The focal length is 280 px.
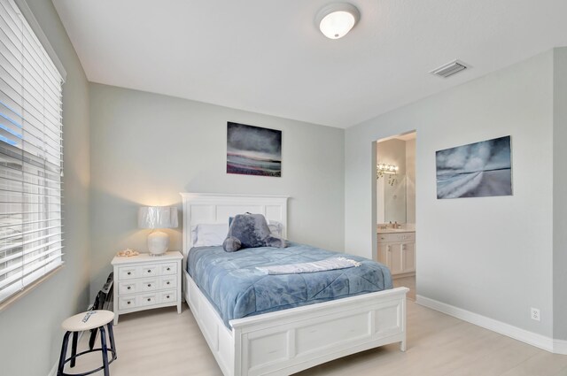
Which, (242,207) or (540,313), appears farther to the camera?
(242,207)

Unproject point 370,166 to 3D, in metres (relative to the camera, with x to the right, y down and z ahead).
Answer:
(1.39, -0.34, 4.47)

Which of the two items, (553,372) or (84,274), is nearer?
(553,372)

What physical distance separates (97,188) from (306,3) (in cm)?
294

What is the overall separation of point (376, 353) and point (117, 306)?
8.43ft

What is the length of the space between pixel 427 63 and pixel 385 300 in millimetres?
2258

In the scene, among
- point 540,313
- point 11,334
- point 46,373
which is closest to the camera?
point 11,334

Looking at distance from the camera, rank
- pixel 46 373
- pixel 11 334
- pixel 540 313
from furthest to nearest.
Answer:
pixel 540 313, pixel 46 373, pixel 11 334

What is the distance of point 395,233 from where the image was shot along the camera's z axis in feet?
15.7

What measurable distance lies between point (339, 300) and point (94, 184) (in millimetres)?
2960

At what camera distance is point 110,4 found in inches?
77.7

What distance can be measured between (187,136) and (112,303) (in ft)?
7.09

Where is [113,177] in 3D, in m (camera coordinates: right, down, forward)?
(-2.01, -0.13, 3.33)

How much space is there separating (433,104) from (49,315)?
4.24m

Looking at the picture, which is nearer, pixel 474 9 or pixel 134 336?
pixel 474 9

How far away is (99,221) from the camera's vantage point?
3.24 meters

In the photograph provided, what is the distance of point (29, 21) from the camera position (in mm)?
1521

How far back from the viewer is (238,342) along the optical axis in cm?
169

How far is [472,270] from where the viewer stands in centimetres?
305

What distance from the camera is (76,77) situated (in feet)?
8.68

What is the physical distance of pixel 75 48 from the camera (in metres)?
2.54

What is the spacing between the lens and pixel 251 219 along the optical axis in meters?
3.47

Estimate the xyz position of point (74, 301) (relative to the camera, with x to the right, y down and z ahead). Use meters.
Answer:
(-1.88, 1.02, 2.54)
